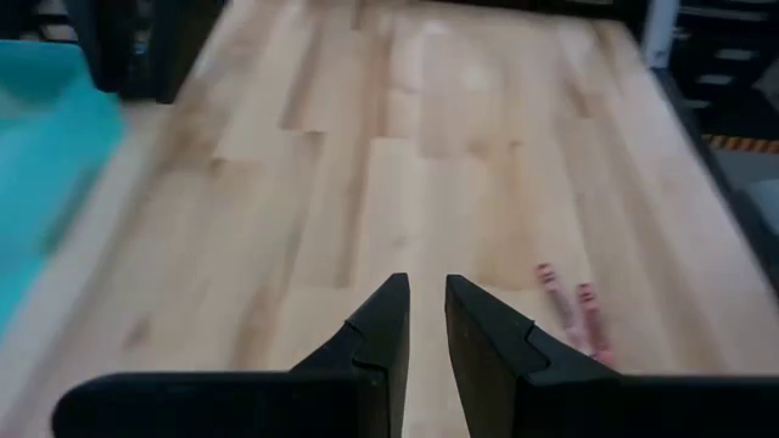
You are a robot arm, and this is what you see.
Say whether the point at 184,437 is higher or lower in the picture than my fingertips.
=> In the picture, the point at 184,437 appears lower than the fingertips.
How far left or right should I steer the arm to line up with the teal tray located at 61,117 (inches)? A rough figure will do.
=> Just about 9in left.
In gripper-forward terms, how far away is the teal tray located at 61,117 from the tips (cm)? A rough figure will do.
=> That'd be 18cm.
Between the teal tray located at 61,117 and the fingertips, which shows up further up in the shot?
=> In the shot, the teal tray located at 61,117 appears further up.
